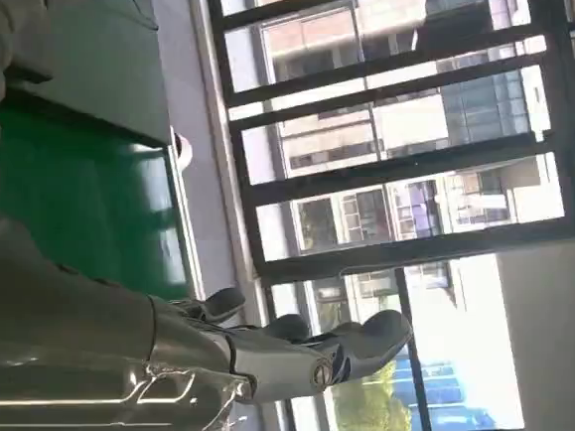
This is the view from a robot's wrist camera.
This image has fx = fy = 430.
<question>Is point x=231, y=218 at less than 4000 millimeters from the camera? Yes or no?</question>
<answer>yes</answer>
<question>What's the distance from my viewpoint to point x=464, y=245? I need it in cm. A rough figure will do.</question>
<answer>around 240 centimeters</answer>
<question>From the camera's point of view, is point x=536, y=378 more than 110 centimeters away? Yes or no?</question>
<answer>yes</answer>
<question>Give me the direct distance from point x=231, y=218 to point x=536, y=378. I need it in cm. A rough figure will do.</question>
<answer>around 189 centimeters</answer>
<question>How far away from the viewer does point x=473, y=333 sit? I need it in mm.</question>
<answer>around 2447 millimeters</answer>
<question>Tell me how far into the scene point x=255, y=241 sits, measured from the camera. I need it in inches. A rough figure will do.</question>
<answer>around 105 inches</answer>
